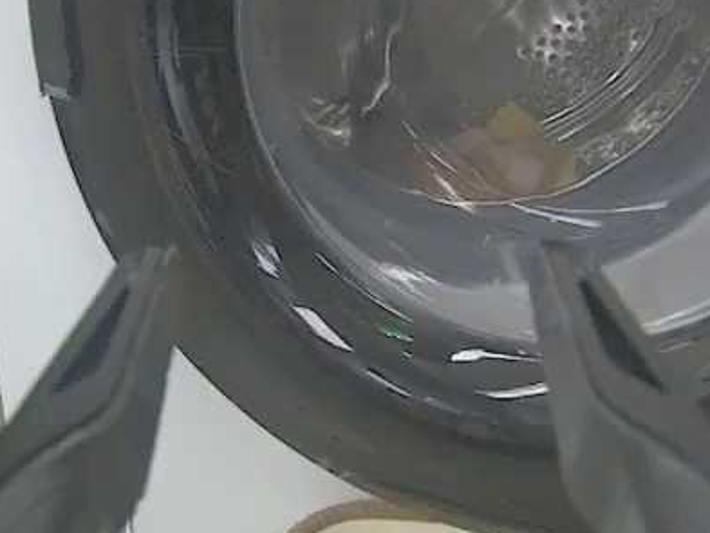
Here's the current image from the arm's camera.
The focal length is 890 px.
- What's the z-distance of the point at <438, 223> from the camera?
1) 114.1 centimeters
2) 38.1 centimeters
3) 55.0 centimeters
4) 79.2 centimeters
- 3
- how far between the point at <306, 403> and the point at <380, 219>
1) 12.0 centimeters
2) 6.7 centimeters
- 1
- Quick sanity check: the point at <524, 112> more than 92 centimeters out from the camera?
1) No
2) Yes
- 1
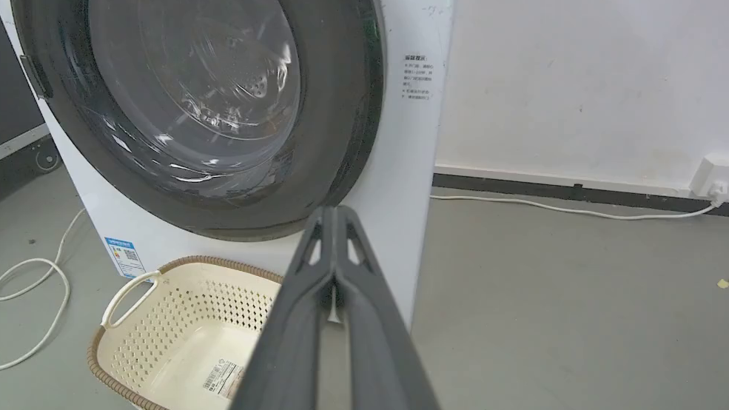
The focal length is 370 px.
- What's the z-distance of the point at <109, 328> from the camera?
1) 83.6 centimeters
2) 49.6 centimeters
3) 29.4 centimeters
- 2
- how far between the point at <169, 95> and the point at <109, 328>
1) 52.6 centimeters
2) 77.7 centimeters
3) 35.6 centimeters
4) 114.8 centimeters
- 3
- Quick sanity check: the point at <1, 378> more than 20 centimeters out from the camera?
1) Yes
2) No
- 1
